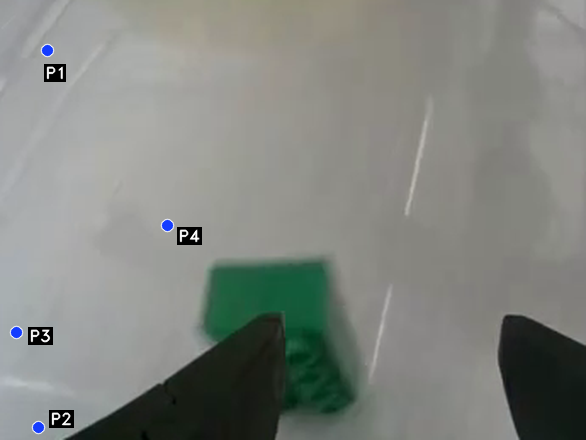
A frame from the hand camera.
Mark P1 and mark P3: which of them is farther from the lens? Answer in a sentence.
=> Of mark P1 and mark P3, the one sitting further away is mark P1.
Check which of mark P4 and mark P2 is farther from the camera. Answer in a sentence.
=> Out of mark P4 and mark P2, the one further from the camera is mark P4.
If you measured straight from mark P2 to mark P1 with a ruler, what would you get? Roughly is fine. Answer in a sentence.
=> The distance separating mark P2 and mark P1 is roughly 229 millimeters.
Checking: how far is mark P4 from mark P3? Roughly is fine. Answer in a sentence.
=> In the real scene, mark P4 and mark P3 are separated by 71 millimeters, point to point.
